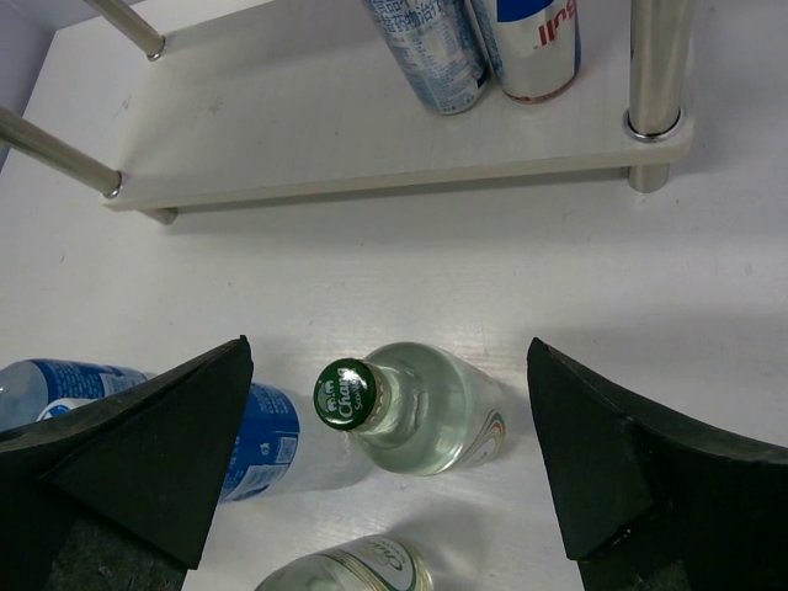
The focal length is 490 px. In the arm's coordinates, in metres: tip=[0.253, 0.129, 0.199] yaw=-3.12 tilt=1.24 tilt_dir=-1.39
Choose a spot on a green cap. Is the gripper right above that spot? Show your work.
Green cap: at (346, 388)
Where the gripper would land: (473, 388)
Gap right in the picture ≈ -0.030 m
Gap up in the picture ≈ -0.005 m
Picture right, in the arm's axes = (cos(yaw), sin(yaw)) = (cos(-3.12), sin(-3.12)) = (-1.000, -0.022)
Picture up, in the arm's axes = (-sin(yaw), cos(yaw)) = (0.022, -1.000)
Move = gap right × picture right + gap up × picture up = -0.030 × (-1.000, -0.022) + (-0.005) × (0.022, -1.000) = (0.030, 0.006) m
New position = tip + move = (0.253, 0.129) + (0.030, 0.006) = (0.283, 0.135) m
Length of the move = √(0.030² + 0.006²) = 0.031 m
Lined up (within 0.02 m)? 0.031 ≥ 0.02, so no
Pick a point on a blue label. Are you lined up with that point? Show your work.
Blue label: at (266, 442)
Where the gripper would land: (473, 388)
Gap right in the picture ≈ -0.103 m
Gap up in the picture ≈ -0.024 m
Picture right, in the arm's axes = (cos(yaw), sin(yaw)) = (cos(-3.12), sin(-3.12)) = (-1.000, -0.022)
Picture up, in the arm's axes = (-sin(yaw), cos(yaw)) = (0.022, -1.000)
Move = gap right × picture right + gap up × picture up = -0.103 × (-1.000, -0.022) + (-0.024) × (0.022, -1.000) = (0.102, 0.026) m
New position = tip + move = (0.253, 0.129) + (0.102, 0.026) = (0.355, 0.155) m
Length of the move = √(0.102² + 0.026²) = 0.105 m
Lined up (within 0.02 m)? 0.105 ≥ 0.02, so no
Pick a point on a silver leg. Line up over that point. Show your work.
Silver leg: at (660, 21)
Where the gripper would land: (473, 388)
Gap right in the picture ≈ 0.098 m
Gap up in the picture ≈ 0.138 m
Picture right, in the arm's axes = (cos(yaw), sin(yaw)) = (cos(-3.12), sin(-3.12)) = (-1.000, -0.022)
Picture up, in the arm's axes = (-sin(yaw), cos(yaw)) = (0.022, -1.000)
Move = gap right × picture right + gap up × picture up = 0.098 × (-1.000, -0.022) + 0.138 × (0.022, -1.000) = (-0.095, -0.140) m
New position = tip + move = (0.253, 0.129) + (-0.095, -0.140) = (0.158, -0.011) m
Length of the move = √((-0.095)² + (-0.140)²) = 0.169 m
Lined up before the move (within 0.02 m)? 0.169 ≥ 0.02, so no
